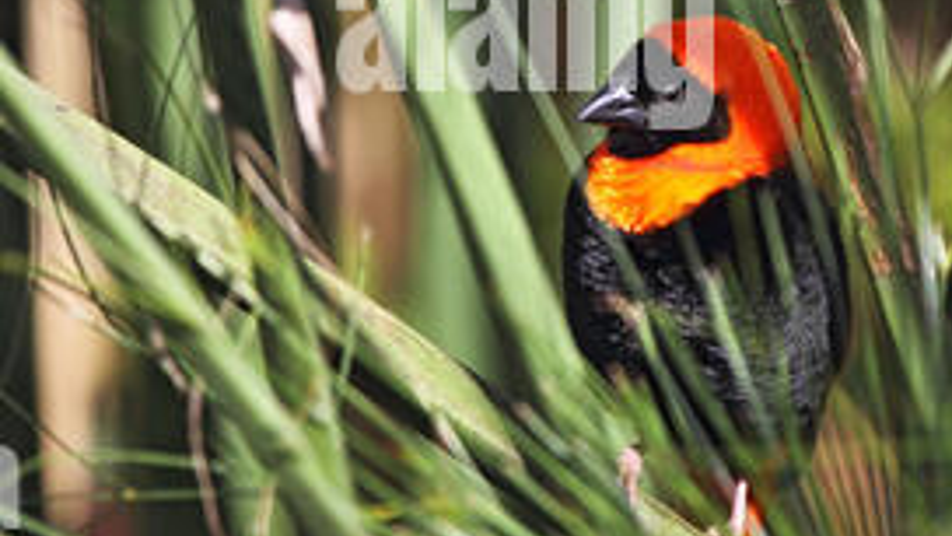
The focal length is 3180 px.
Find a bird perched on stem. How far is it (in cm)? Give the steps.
Position in the image: (708, 250)
Opposite edges: (673, 22), (743, 530)
Span in pixels = √((743 − 673)² + (530 − 22)²) = 513 px
Physical span ≈ 8.8 cm
Depth = focal length × physical span / span in pixels = 3180 × 8.8 / 513 = 54.5 cm
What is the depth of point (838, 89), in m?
0.466
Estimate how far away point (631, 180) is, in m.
0.559
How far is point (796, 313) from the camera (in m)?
0.520
